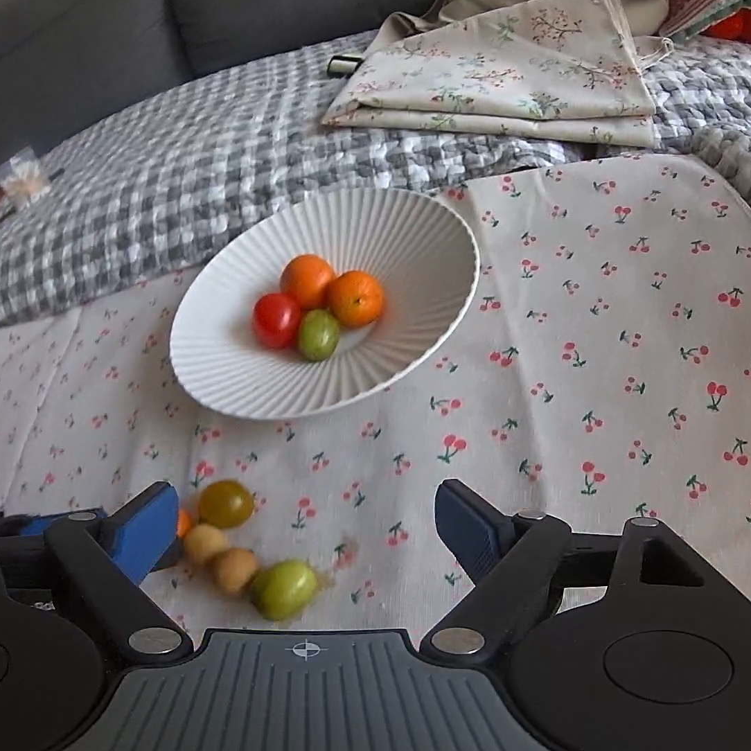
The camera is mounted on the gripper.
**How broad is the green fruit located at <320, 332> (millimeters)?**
27 millimeters

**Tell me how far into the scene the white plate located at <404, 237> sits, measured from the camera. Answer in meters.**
0.359 meters

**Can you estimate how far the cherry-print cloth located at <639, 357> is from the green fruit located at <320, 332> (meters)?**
0.198 meters

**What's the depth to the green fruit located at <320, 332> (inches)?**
12.9 inches

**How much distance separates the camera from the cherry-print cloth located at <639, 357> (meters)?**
0.253 meters

